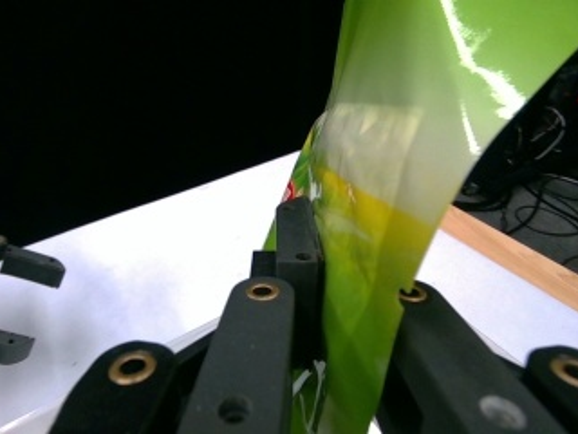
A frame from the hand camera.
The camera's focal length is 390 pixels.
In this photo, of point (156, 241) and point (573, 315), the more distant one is point (156, 241).
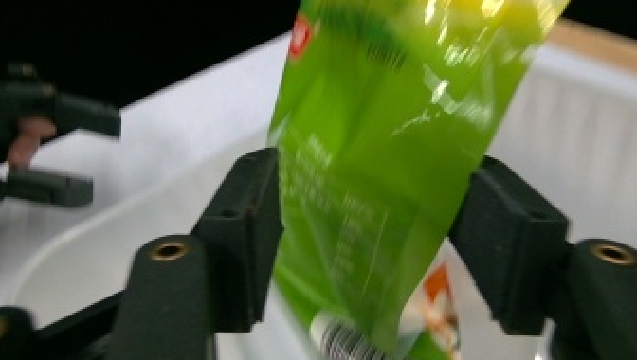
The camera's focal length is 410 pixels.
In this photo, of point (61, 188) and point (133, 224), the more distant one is point (133, 224).
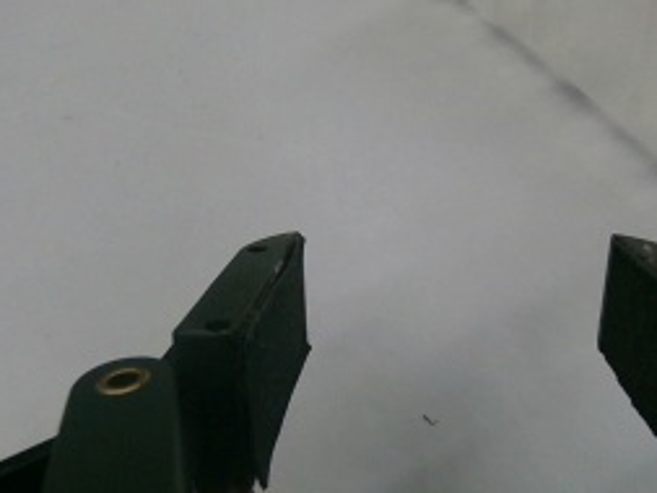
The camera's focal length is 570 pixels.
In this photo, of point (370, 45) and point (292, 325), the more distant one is point (370, 45).
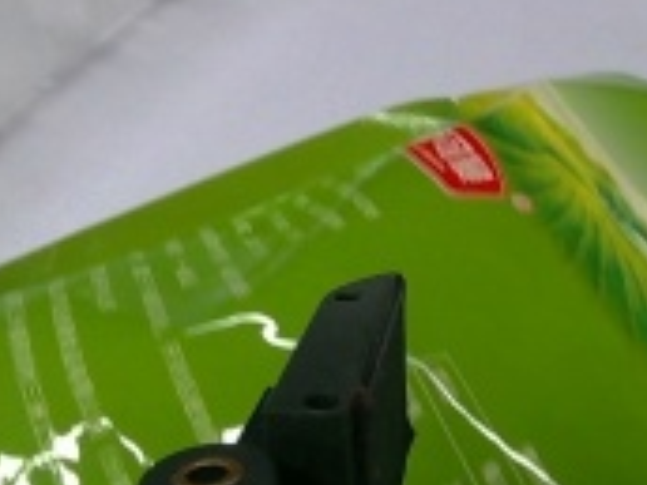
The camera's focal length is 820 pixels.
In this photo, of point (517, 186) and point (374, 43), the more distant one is point (374, 43).
